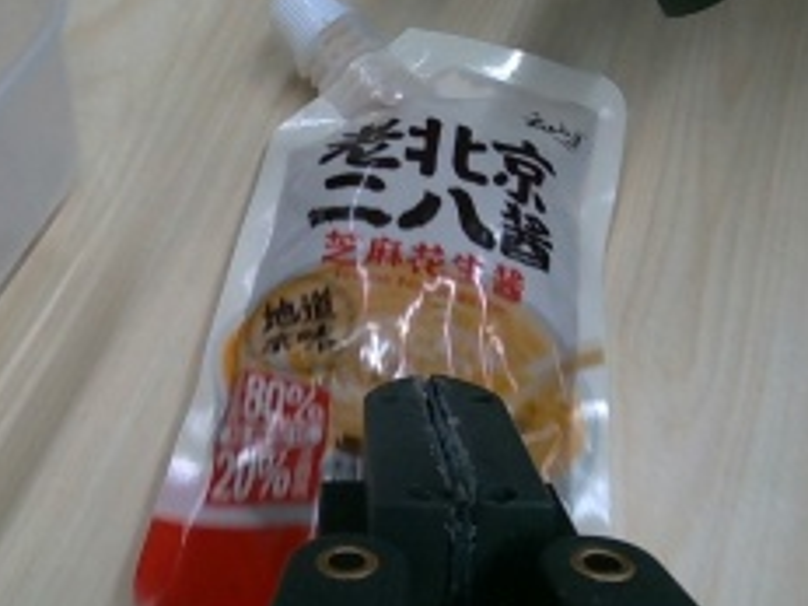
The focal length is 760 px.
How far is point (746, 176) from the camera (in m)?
0.218
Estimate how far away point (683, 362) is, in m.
0.187
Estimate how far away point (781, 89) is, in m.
0.237
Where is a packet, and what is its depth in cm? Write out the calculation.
Location: (424, 236)
Opposite edges: (221, 297), (602, 389)
Size in the image = sqrt((602 - 221)**2 + (389 - 297)**2) = 392 px
Actual size ~ 9.2 cm
Distance from the camera = focal length * actual size / size in the image = 760 * 9.2 / 392 = 17.8 cm
